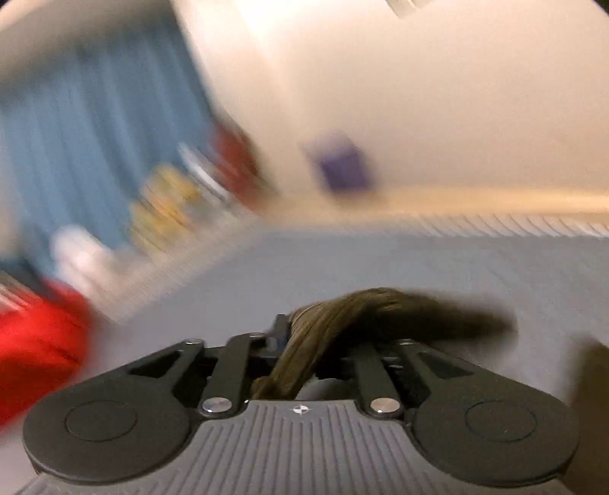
Q: What distance separates the blue curtain seen at 95,152 from the camera? Tell me briefly.
A: I'd say 139.2 centimetres.
Q: What's the camera's distance to the pants seen at 342,316? Tell me briefly.
A: The depth is 9.2 centimetres.
Q: How far is the surface at 179,69 beyond the surface at 91,95 as seen from the camera? Tell me briefly.
A: The surface at 179,69 is farther by 29.8 centimetres.
Q: Depth difference? the surface at 467,72 vs. the surface at 394,360. Tell me briefly.
A: It's 53.3 centimetres deeper.
Q: Nearer to camera: the surface at 485,299, or the surface at 129,275? Tell me briefly.
A: The surface at 485,299, I think.
Q: Depth reading at the surface at 76,313? Tell me briefly.
A: Somewhere near 64.9 centimetres.
